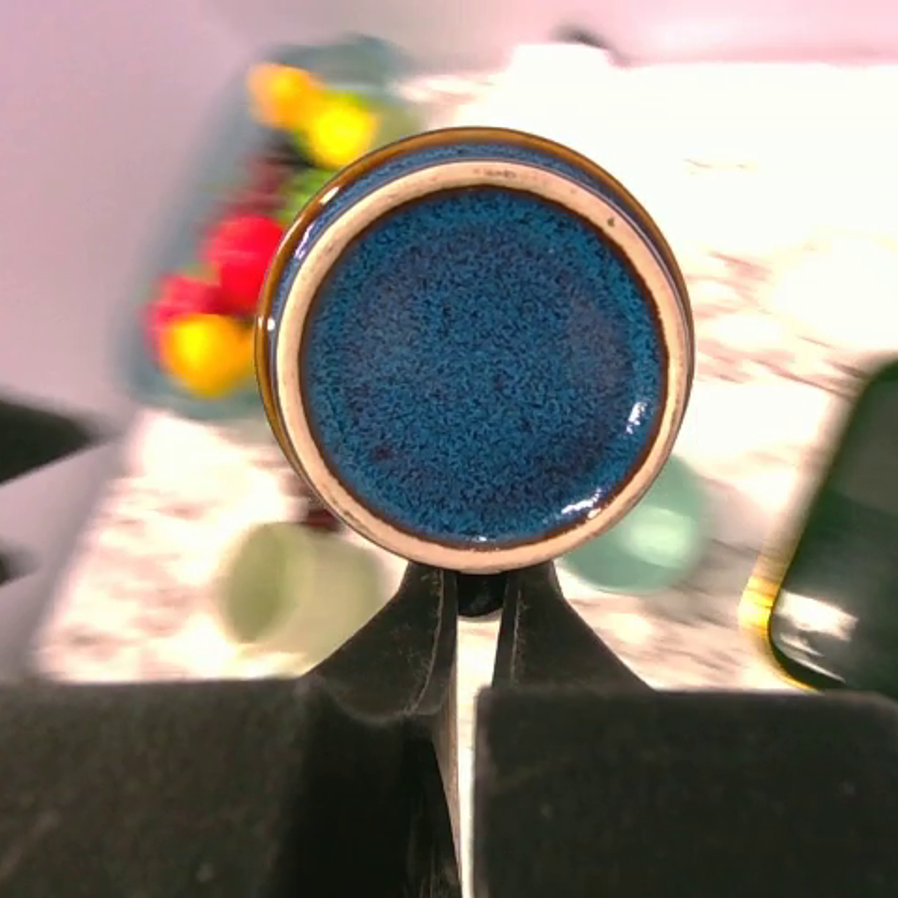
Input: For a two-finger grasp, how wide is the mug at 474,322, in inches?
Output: 2.4 inches
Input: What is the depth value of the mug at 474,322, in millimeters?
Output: 99 millimeters
